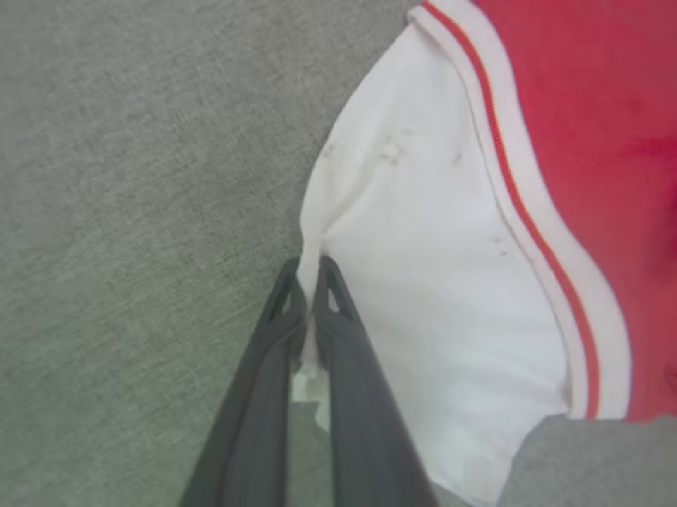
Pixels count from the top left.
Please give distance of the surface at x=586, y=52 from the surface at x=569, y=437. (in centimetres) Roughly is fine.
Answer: 14 centimetres
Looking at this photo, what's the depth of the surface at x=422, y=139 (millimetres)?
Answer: 115 millimetres
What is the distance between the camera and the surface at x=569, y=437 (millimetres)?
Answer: 129 millimetres
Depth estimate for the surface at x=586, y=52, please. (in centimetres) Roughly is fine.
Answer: 13 centimetres
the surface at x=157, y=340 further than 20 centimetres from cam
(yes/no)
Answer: no
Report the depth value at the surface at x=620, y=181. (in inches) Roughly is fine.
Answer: 5 inches
